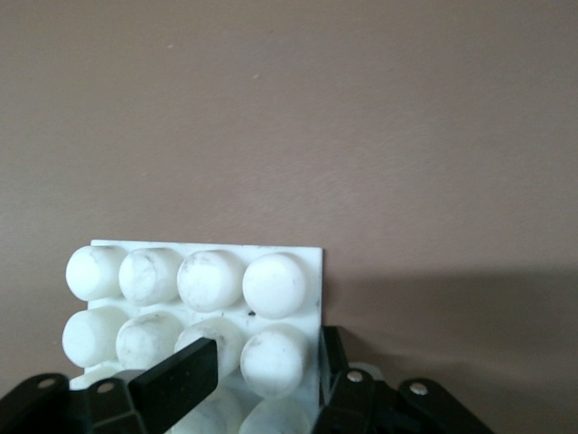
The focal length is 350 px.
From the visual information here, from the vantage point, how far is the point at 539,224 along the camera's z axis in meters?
0.140

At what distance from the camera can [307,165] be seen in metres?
0.170

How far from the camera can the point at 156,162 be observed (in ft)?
0.644

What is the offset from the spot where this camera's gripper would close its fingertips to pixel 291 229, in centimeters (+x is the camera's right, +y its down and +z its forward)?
(1.1, -5.5, 0.7)

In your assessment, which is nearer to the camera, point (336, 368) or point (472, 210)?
point (336, 368)

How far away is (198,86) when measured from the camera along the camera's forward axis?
0.192 meters

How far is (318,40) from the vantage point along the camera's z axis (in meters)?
0.173

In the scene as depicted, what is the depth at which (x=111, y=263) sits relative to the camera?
16.9 centimetres

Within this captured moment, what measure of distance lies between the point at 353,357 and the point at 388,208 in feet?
0.228

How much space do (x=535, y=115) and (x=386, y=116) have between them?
6.0 cm

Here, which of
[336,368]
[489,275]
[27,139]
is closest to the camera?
[336,368]

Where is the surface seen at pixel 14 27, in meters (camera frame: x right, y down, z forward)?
(-0.190, -0.131, 0.239)

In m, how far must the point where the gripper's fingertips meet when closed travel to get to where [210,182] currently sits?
0.088

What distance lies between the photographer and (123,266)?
0.539ft

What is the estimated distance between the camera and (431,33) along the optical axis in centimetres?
15.7

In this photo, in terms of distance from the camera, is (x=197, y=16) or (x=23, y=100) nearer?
(x=197, y=16)

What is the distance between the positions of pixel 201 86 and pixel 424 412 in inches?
7.08

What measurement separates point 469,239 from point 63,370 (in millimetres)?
233

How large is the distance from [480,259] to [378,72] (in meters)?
0.095

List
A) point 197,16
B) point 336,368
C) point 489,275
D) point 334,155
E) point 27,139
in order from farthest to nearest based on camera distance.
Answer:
point 27,139, point 197,16, point 334,155, point 489,275, point 336,368

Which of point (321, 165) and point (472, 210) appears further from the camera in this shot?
point (321, 165)

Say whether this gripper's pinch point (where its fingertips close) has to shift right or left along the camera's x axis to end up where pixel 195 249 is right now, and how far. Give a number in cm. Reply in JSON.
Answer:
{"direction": "left", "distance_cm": 3.7}

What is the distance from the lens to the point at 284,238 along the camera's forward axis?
0.171 meters

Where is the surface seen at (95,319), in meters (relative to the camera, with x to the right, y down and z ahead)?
(-0.094, 0.049, 0.167)

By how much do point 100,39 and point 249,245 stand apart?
6.42 inches

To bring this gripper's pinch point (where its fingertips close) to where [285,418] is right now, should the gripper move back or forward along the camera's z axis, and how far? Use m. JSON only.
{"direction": "back", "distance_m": 0.022}

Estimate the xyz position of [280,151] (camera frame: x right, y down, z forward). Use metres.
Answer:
(-0.005, -0.033, 0.175)
